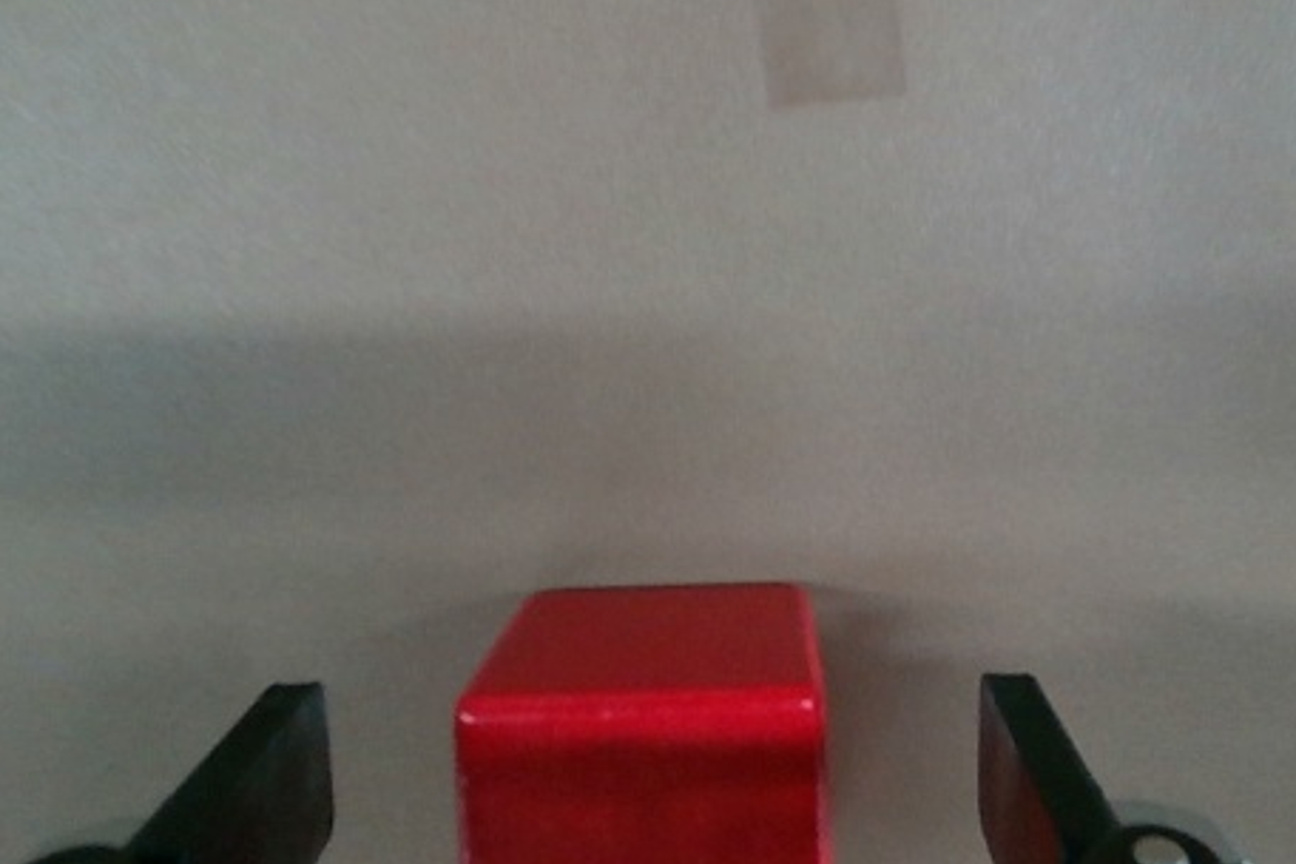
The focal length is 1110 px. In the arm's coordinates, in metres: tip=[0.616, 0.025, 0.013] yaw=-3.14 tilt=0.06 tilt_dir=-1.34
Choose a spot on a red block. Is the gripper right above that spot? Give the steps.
Red block: pixel (638, 726)
Where the gripper would land: (661, 701)
Gap right in the image ≈ -0.002 m
Gap up in the image ≈ 0.005 m, ignoring height (the point only appears below the landing spot because of the viewpoint)
Image right, in the arm's axes = (cos(yaw), sin(yaw)) = (cos(-3.14), sin(-3.14)) = (-1.000, -0.002)
Image up, in the arm's axes = (-sin(yaw), cos(yaw)) = (0.002, -1.000)
Move = gap right × image right + gap up × image up = -0.002 × (-1.000, -0.002) + 0.005 × (0.002, -1.000) = (0.002, -0.005) m
Target = tip + move = (0.616, 0.025) + (0.002, -0.005) = (0.618, 0.020) m
Distance to move = √(0.002² + (-0.005)²) = 0.005 m
Lined up (within 0.02 m)? 0.005 < 0.02, so yes
